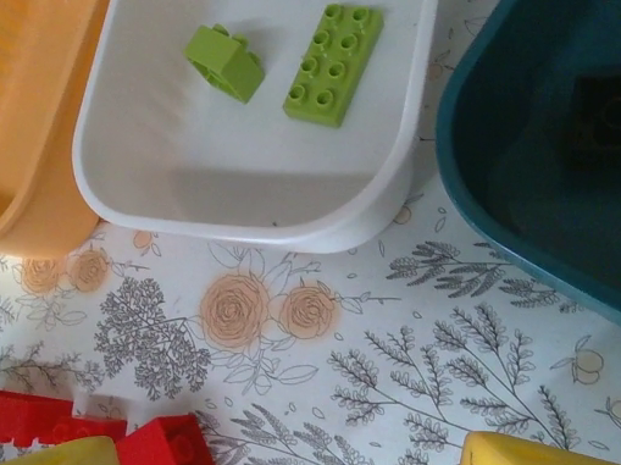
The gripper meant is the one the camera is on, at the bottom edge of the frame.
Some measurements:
Query: how far do my fingers have to go to hit the teal tray at (500, 169), each way
In mm, please. Digits only. Use signs: + is right and up and forward.
Result: [95, 27, 138]
Query: Sideways, where's the black lego compared to the fingertips, in mm? Digits only. Positive means right.
Result: 128
Query: Given the gripper's current pointing direction, how far ahead of the fingertips is the black lego, in mm? Digits only.
Result: 119
Query: Relative to where the hand is now, is the white tray at (148, 180) left or right?
Result: left
Query: In the picture from the camera on the wrist, what's the up/down difference between the black lego and the gripper's direction line, in mm? Digits only. Use signs: + is up.
Result: 55
